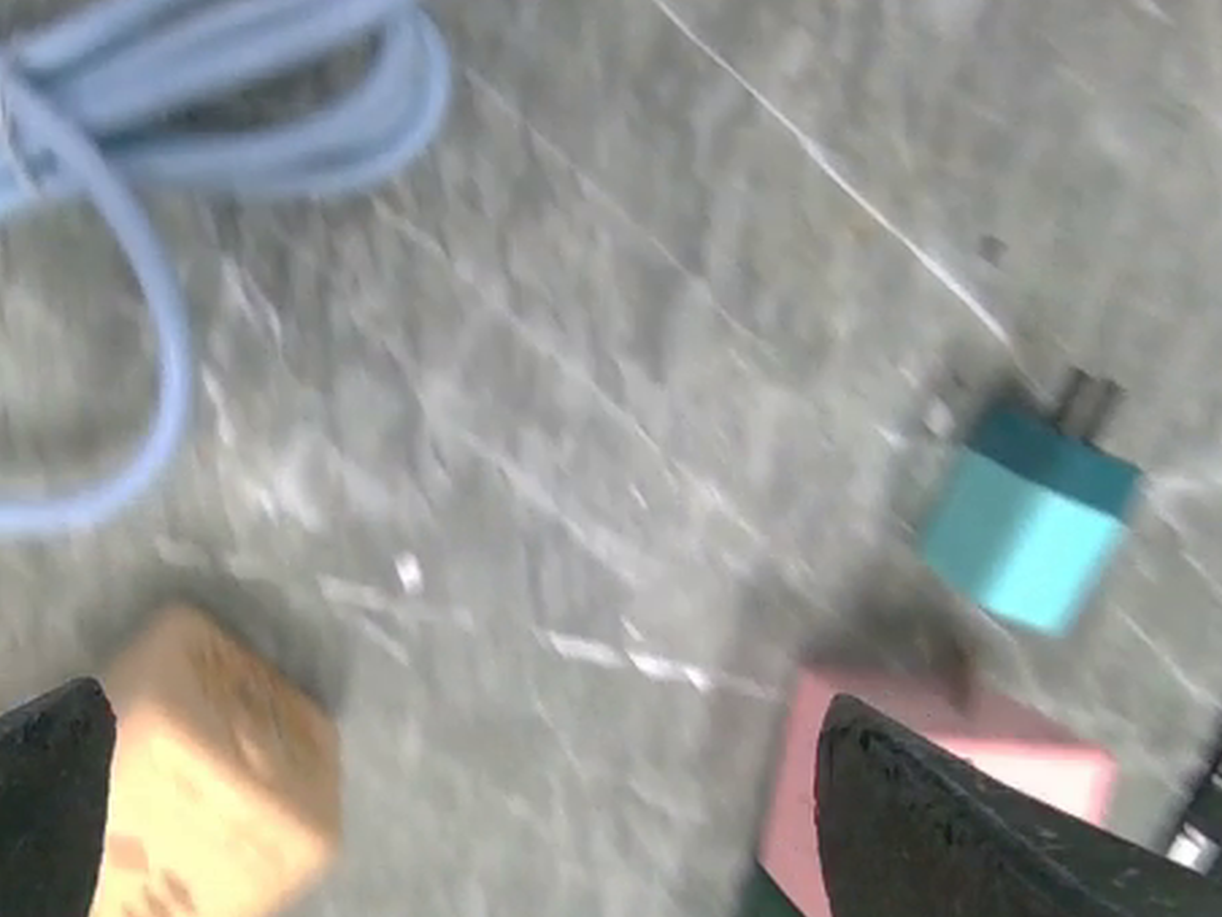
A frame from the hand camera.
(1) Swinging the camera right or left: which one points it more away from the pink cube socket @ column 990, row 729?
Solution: left
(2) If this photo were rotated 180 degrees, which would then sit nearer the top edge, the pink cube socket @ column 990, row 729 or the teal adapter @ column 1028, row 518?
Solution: the pink cube socket
